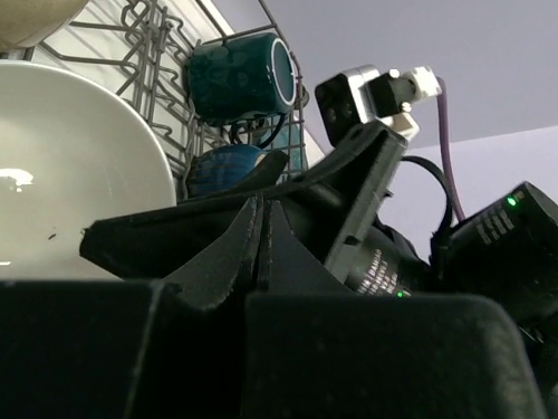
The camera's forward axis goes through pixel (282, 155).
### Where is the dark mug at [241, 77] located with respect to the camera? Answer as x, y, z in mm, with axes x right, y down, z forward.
[-39, -75, 418]

